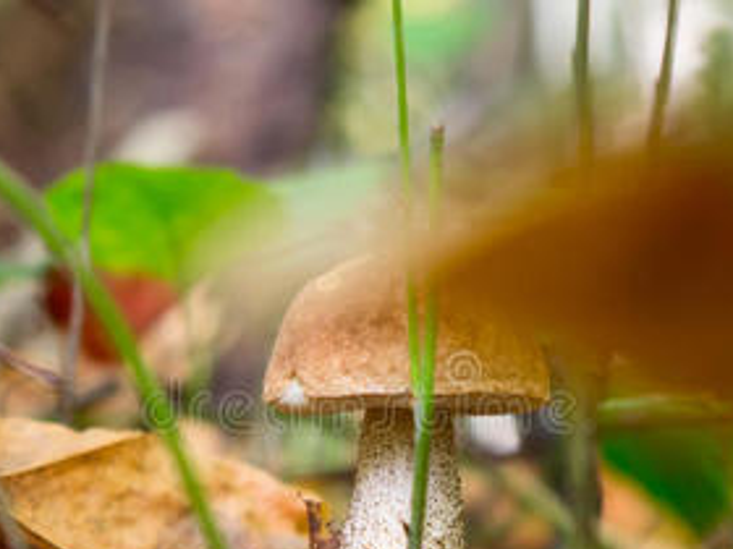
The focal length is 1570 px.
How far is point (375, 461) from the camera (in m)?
0.45
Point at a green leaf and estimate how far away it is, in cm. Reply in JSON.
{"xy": [160, 215], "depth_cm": 54.0}
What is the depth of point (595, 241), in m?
0.19
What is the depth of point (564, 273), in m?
0.20
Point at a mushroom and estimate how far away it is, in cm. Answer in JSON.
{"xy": [378, 380], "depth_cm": 40.3}
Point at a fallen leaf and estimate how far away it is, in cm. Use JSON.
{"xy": [79, 505], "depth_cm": 44.6}
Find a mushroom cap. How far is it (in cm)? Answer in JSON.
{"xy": [375, 351], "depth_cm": 40.3}
